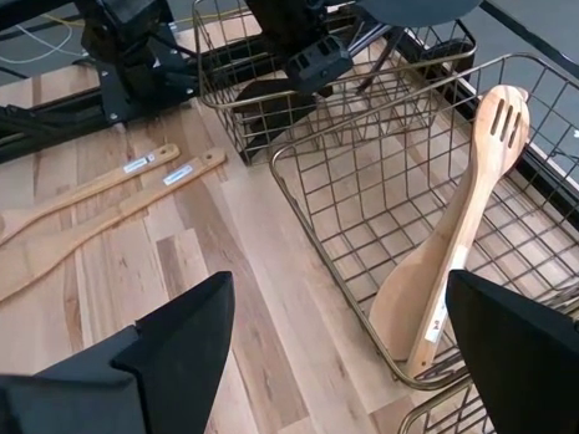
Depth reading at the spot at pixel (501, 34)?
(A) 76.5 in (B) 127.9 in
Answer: A
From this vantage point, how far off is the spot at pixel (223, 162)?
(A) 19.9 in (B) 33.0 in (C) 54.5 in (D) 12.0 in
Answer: A
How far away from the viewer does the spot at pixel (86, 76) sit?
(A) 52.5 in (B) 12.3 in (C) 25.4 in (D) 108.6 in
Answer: C
